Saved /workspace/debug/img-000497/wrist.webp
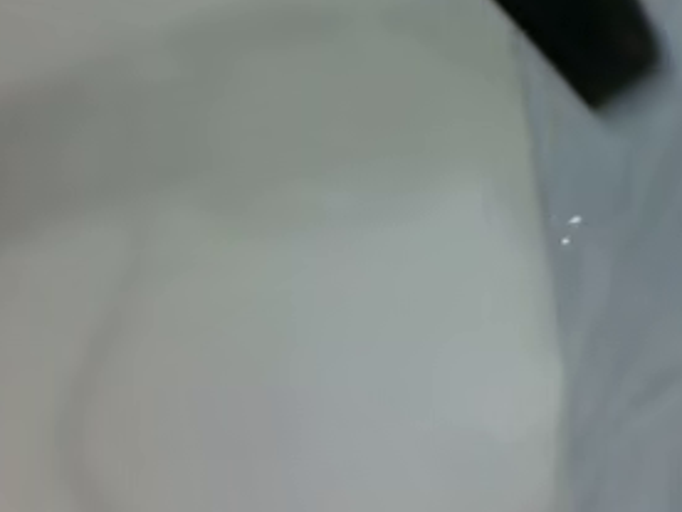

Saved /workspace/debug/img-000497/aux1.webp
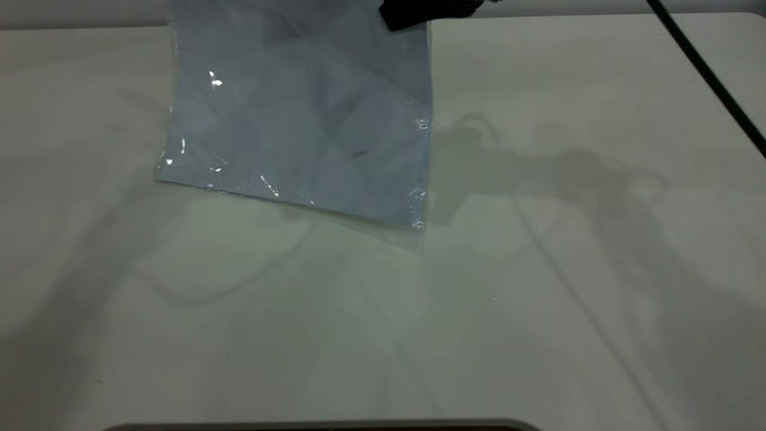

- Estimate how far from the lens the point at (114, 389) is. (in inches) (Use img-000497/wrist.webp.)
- About 15.6 inches from the camera.
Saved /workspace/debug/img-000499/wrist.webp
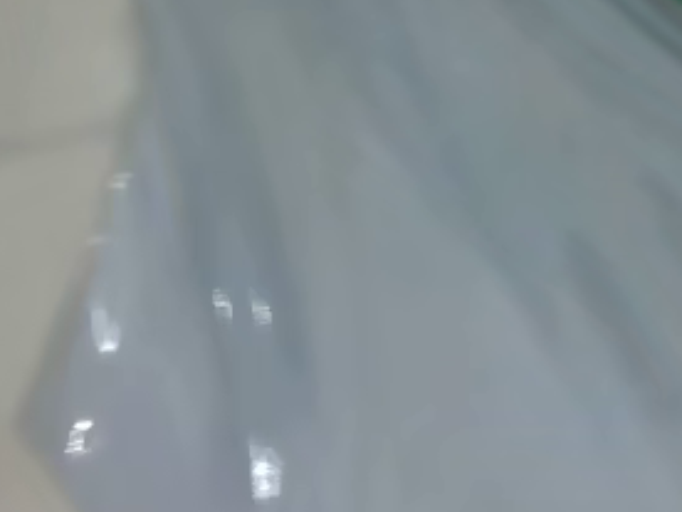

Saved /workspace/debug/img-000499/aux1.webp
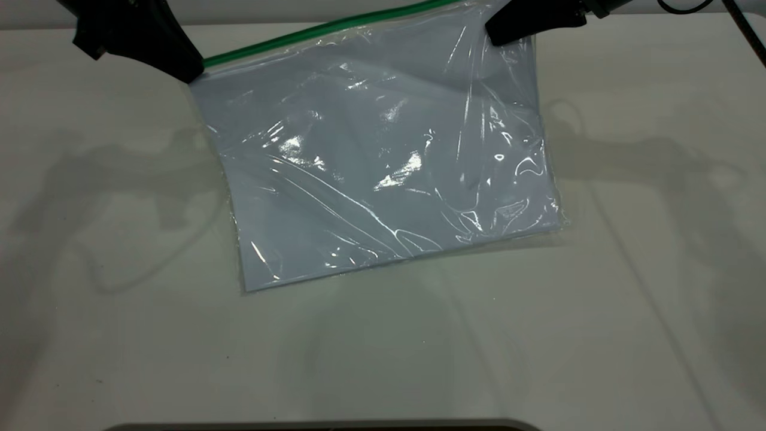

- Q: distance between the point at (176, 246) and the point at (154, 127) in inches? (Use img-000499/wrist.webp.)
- I'd say 1.6 inches.
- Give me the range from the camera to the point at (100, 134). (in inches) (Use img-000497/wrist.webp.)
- Estimated at 17.5 inches.
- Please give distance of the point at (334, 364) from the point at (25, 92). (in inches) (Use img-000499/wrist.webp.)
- Around 6.1 inches, point to point.
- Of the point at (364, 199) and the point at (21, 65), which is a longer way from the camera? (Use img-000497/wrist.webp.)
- The point at (21, 65) lies farther out.
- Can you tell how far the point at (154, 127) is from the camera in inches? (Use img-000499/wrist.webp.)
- 15.9 inches, roughly.
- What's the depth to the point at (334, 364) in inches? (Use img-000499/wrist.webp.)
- It's roughly 13.4 inches from the lens.
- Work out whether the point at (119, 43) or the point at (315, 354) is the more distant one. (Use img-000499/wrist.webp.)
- The point at (119, 43) is further.
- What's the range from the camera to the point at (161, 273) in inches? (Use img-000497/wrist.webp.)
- 16.1 inches from the camera.
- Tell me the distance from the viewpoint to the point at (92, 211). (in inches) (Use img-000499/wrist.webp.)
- Approximately 16.2 inches.
